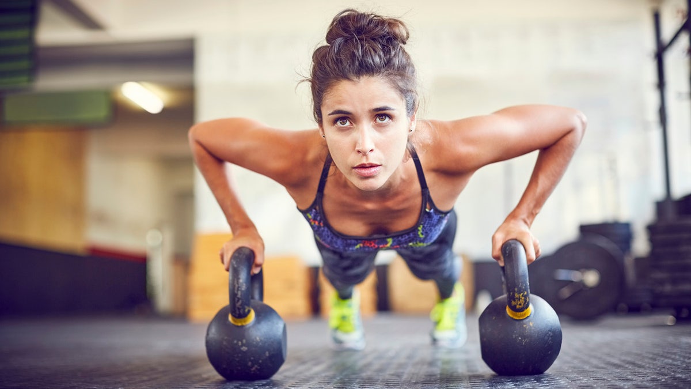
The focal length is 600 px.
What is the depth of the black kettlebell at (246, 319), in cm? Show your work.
Endpoints: (244, 247), (243, 380)
Actual size ≈ 34.4 cm
Size in pixels = √((244 - 243)² + (380 - 247)²) = 133 px
Distance from the camera = focal length · actual size / size in pixels = 600 · 34.4 / 133 = 155.2 cm
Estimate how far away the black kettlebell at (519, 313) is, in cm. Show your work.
Endpoints: (516, 240), (516, 375)
Actual size ≈ 33.1 cm
Size in pixels = 375 - 240 = 135 px
Distance from the camera = focal length · actual size / size in pixels = 600 · 33.1 / 135 = 147.1 cm
